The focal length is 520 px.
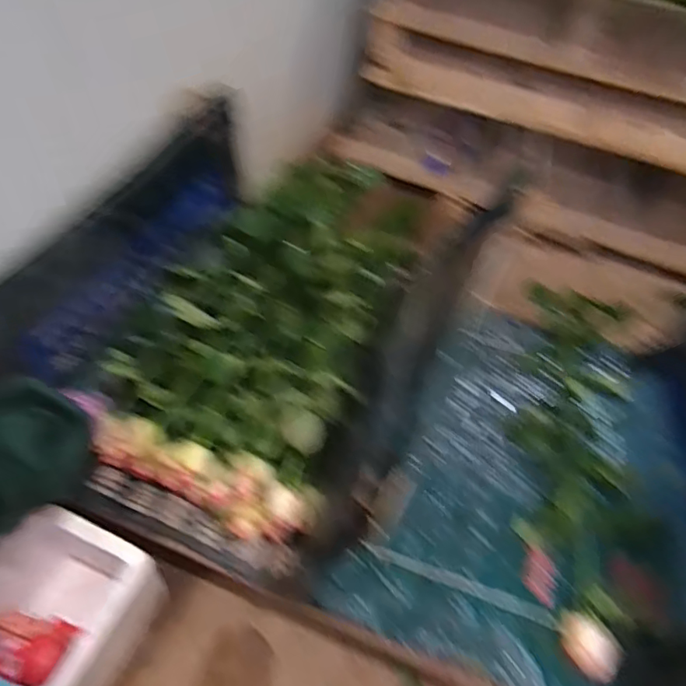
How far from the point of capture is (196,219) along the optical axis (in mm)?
874

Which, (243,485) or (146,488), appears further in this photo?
(146,488)

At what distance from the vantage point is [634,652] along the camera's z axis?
611mm

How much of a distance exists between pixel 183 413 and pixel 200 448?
6.4 cm

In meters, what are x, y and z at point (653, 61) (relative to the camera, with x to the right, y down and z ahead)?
(0.723, -0.656, 1.213)

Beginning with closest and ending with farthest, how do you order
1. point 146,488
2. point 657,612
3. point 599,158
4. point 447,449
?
point 657,612 → point 146,488 → point 447,449 → point 599,158

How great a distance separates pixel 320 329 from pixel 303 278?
0.335 ft

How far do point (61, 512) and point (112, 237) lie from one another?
0.348 metres

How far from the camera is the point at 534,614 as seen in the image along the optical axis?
65.8 centimetres

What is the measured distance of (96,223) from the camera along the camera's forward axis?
0.650 meters

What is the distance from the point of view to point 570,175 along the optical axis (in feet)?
4.535

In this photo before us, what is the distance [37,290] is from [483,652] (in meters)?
0.694

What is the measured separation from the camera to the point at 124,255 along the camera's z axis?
723mm

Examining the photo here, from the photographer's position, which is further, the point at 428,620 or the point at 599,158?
the point at 599,158

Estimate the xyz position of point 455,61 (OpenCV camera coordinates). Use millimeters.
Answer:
(286, -717, 1327)

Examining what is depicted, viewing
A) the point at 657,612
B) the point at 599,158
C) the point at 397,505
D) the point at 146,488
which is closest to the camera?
the point at 397,505

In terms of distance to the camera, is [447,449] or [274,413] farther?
[447,449]

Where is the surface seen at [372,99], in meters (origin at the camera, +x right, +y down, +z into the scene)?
(0.082, -0.662, 1.420)

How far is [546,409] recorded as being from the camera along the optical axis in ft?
2.789

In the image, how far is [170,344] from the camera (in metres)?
0.846

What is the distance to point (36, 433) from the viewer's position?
0.522 m

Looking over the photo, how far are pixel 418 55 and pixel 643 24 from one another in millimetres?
522

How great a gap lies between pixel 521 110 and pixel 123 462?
123.7 centimetres
